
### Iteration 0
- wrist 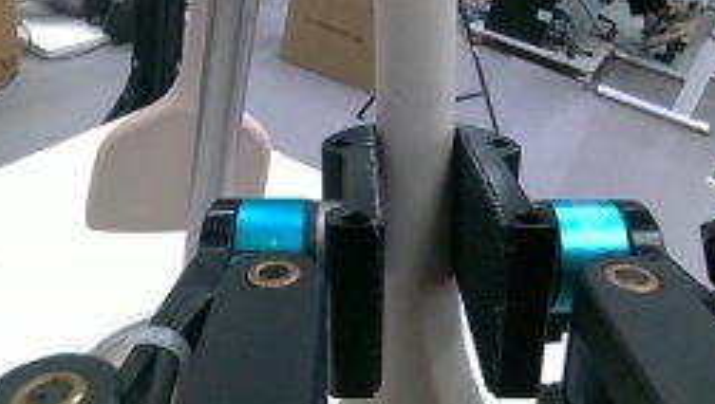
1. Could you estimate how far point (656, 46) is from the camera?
3.39 m from the camera.
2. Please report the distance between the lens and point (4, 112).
Looks like 1.72 m.
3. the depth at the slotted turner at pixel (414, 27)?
Its depth is about 0.09 m.
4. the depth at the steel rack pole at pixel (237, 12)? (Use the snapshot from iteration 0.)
Roughly 0.22 m from the viewpoint.
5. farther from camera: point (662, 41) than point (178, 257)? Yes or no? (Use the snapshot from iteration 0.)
Yes

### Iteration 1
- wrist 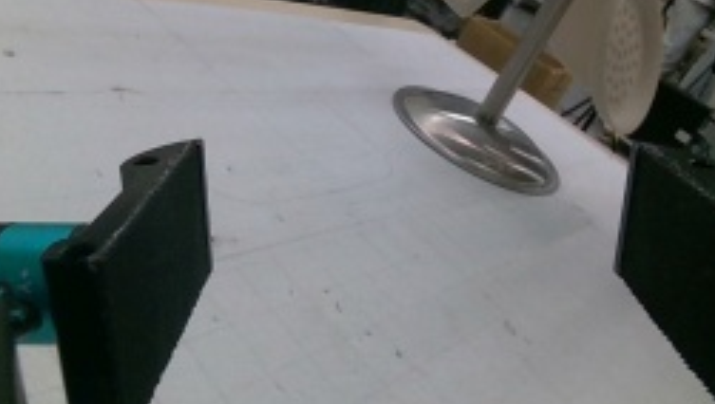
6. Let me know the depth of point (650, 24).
Roughly 0.43 m.
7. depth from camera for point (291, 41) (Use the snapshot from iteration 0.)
2.30 m or so.
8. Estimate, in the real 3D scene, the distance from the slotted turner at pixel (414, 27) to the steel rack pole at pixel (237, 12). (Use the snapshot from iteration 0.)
They're about 0.15 m apart.
